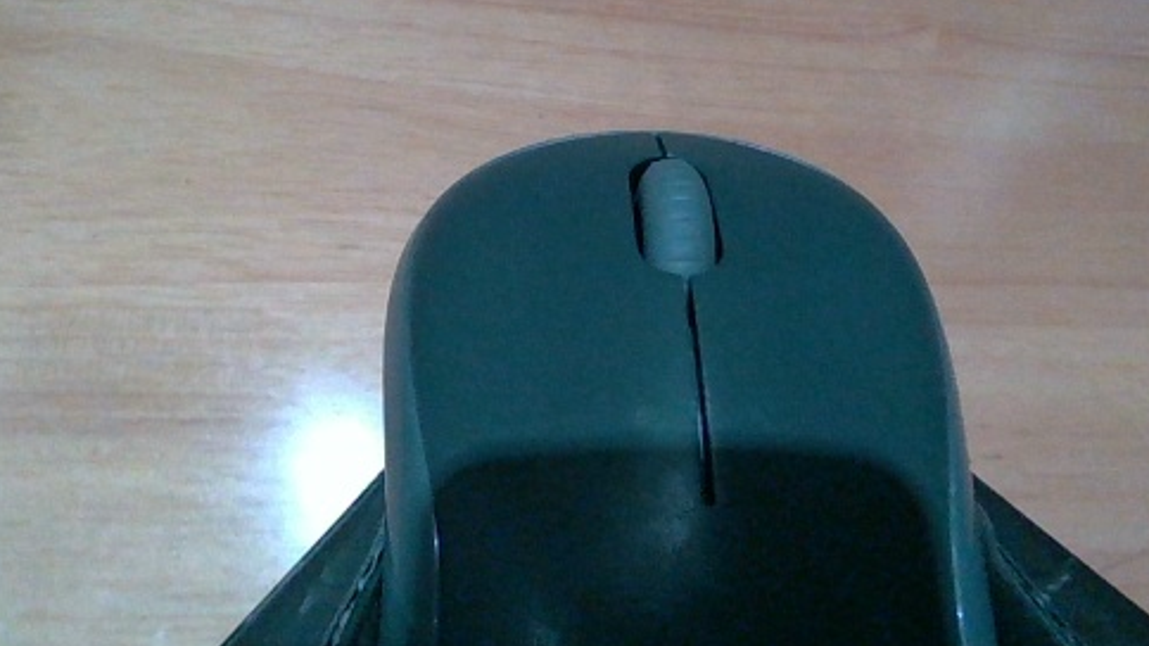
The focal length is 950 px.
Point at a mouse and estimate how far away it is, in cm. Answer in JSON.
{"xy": [689, 609], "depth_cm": 7.3}
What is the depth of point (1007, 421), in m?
0.159
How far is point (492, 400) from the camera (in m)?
0.081
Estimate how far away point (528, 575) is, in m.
0.074
